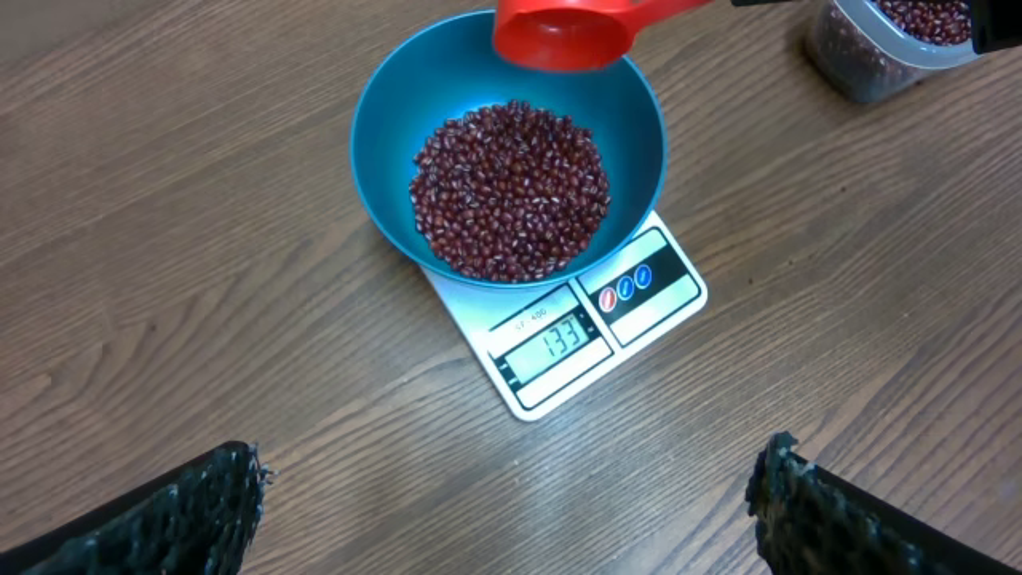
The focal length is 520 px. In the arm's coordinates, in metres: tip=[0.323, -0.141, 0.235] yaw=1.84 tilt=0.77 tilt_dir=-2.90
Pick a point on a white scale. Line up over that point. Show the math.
White scale: pixel (554, 334)
Where the gripper would land: (502, 462)
Offset right in the picture ≈ 0.032 m
Offset up in the picture ≈ 0.078 m
Picture right, in the arm's axes = (cos(yaw), sin(yaw)) = (cos(1.84), sin(1.84)) = (-0.266, 0.964)
Picture up, in the arm's axes = (-sin(yaw), cos(yaw)) = (-0.964, -0.266)
Move = offset right · picture right + offset up · picture up = 0.032 · (-0.266, 0.964) + 0.078 · (-0.964, -0.266) = (-0.084, 0.010) m
New position = tip + move = (0.323, -0.141) + (-0.084, 0.010) = (0.239, -0.131) m
Length of the move = √((-0.084)² + 0.010²) = 0.085 m
Lined up before the move (within 0.02 m)? 0.085 ≥ 0.02, so no
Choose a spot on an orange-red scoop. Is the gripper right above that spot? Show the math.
Orange-red scoop: pixel (554, 34)
Where the gripper would land: (502, 462)
Offset right in the picture ≈ 0.021 m
Offset up in the picture ≈ 0.193 m
Picture right, in the arm's axes = (cos(yaw), sin(yaw)) = (cos(1.84), sin(1.84)) = (-0.266, 0.964)
Picture up, in the arm's axes = (-sin(yaw), cos(yaw)) = (-0.964, -0.266)
Move = offset right · picture right + offset up · picture up = 0.021 · (-0.266, 0.964) + 0.193 · (-0.964, -0.266) = (-0.192, -0.031) m
New position = tip + move = (0.323, -0.141) + (-0.192, -0.031) = (0.131, -0.172) m
Length of the move = √((-0.192)² + (-0.031)²) = 0.194 m
Lined up (within 0.02 m)? 0.194 ≥ 0.02, so no
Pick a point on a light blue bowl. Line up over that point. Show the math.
Light blue bowl: pixel (441, 77)
Where the gripper would land: (502, 462)
Offset right in the picture ≈ -0.041 m
Offset up in the picture ≈ 0.228 m
Picture right, in the arm's axes = (cos(yaw), sin(yaw)) = (cos(1.84), sin(1.84)) = (-0.266, 0.964)
Picture up, in the arm's axes = (-sin(yaw), cos(yaw)) = (-0.964, -0.266)
Move = offset right · picture right + offset up · picture up = -0.041 · (-0.266, 0.964) + 0.228 · (-0.964, -0.266) = (-0.209, -0.100) m
New position = tip + move = (0.323, -0.141) + (-0.209, -0.100) = (0.114, -0.241) m
Length of the move = √((-0.209)² + (-0.100)²) = 0.232 m
Lined up before the move (within 0.02 m)? 0.232 ≥ 0.02, so no
